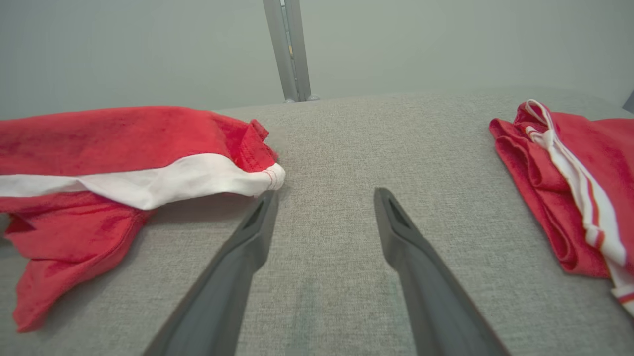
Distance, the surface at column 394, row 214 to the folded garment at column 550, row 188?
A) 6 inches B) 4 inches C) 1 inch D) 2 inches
A) 6 inches

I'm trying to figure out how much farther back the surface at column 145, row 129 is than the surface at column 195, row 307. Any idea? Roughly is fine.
5 inches

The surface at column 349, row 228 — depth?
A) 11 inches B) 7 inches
B) 7 inches

